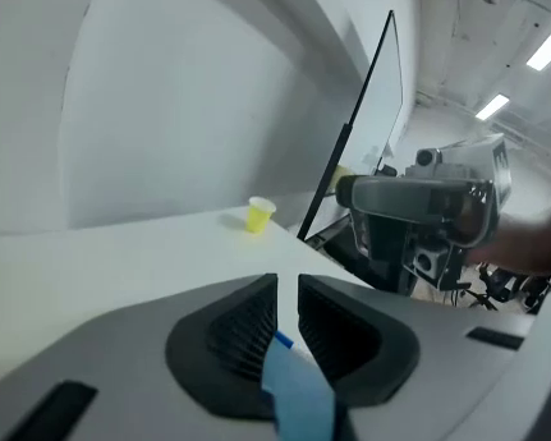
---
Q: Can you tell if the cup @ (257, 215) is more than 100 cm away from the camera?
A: No.
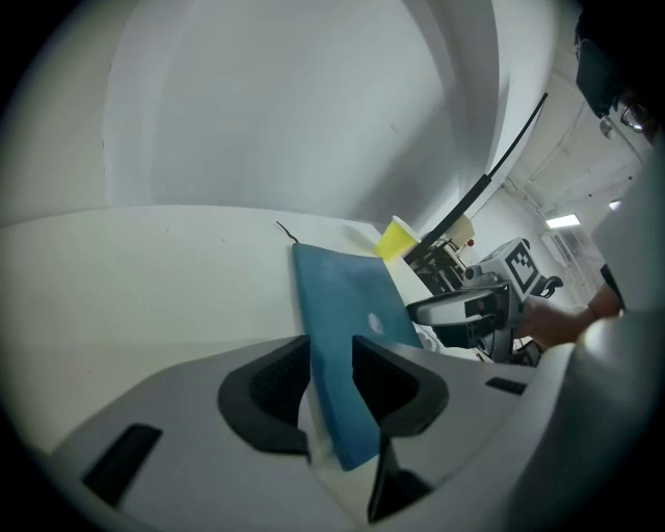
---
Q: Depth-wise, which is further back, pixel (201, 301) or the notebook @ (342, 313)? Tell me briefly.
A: The notebook @ (342, 313), I'd say.
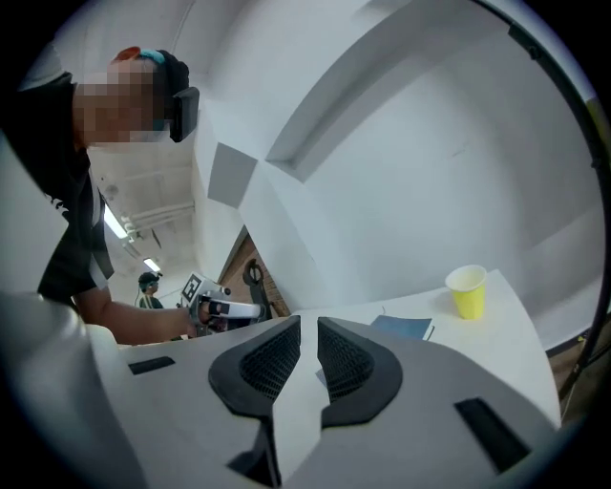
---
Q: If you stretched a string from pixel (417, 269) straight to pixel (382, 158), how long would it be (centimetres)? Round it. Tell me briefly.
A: Best guess: 43 cm.
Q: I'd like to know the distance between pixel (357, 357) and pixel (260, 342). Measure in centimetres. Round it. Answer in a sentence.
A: I'd say 5 cm.
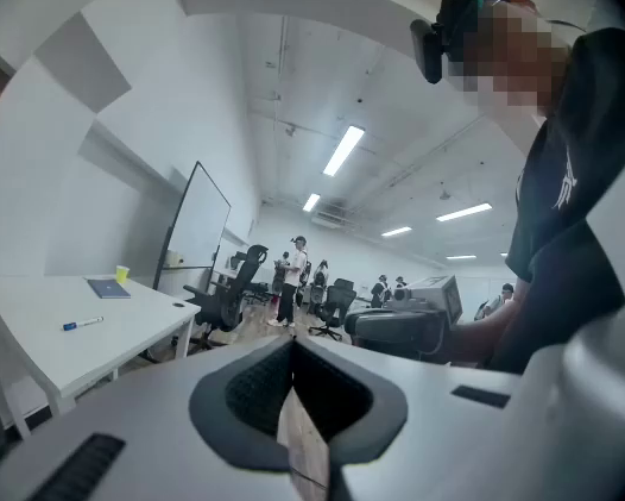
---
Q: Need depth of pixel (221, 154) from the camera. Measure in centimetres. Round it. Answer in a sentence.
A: I'd estimate 182 cm.
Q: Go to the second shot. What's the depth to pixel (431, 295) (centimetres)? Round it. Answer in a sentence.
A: It's roughly 34 cm from the lens.
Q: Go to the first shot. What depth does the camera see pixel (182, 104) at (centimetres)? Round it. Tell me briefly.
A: Close to 46 cm.
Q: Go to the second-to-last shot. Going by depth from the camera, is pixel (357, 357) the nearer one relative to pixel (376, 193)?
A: Yes.
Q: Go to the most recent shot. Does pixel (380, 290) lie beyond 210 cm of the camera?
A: Yes.
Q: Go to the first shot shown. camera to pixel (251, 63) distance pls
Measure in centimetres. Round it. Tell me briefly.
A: Close to 52 cm.
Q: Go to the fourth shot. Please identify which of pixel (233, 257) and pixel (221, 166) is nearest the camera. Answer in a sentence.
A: Pixel (221, 166) is closer.
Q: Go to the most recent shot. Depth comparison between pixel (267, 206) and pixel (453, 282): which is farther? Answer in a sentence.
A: Pixel (267, 206) is further away.
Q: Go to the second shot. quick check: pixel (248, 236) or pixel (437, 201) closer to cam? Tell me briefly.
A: pixel (248, 236)
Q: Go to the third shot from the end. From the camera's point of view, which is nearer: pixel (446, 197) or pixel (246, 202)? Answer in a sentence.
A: Pixel (246, 202) is nearer.
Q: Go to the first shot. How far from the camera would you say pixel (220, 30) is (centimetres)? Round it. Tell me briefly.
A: 38 cm from the camera.
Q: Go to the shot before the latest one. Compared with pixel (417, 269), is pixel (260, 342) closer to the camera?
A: Yes.
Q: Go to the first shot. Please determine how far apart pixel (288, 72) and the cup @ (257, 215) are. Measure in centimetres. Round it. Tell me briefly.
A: Around 63 cm.
